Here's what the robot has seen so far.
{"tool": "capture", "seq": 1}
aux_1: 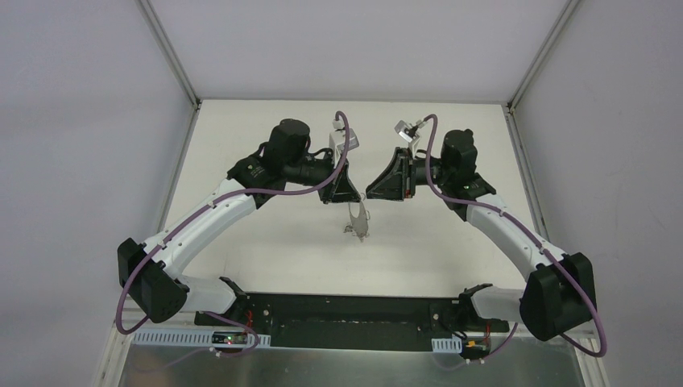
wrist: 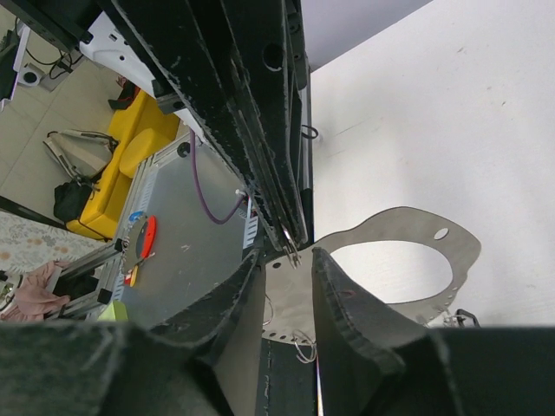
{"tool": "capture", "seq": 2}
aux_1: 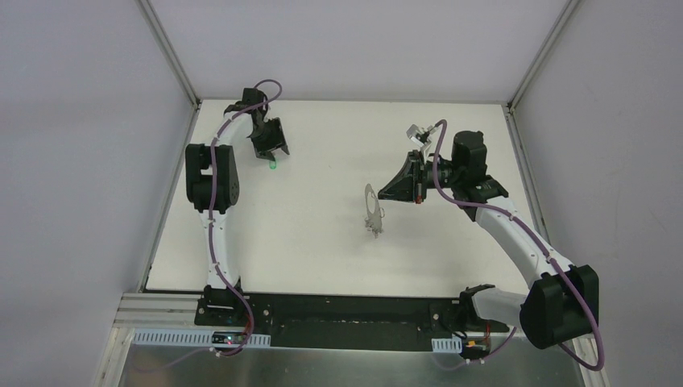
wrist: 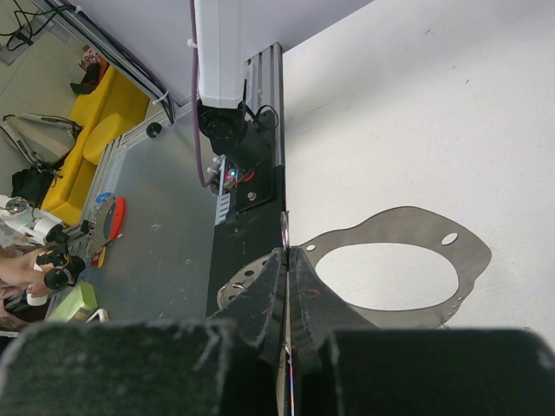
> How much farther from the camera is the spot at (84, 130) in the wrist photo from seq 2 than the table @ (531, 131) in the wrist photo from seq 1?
2073 millimeters
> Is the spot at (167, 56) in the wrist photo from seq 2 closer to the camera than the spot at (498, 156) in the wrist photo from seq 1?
no
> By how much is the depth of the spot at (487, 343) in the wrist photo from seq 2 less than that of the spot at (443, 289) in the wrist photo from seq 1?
339 millimeters
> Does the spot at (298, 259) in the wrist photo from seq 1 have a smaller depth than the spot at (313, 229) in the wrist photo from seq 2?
yes
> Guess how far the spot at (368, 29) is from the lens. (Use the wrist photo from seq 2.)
628 millimeters
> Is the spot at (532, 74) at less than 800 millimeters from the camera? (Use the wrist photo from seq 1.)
yes
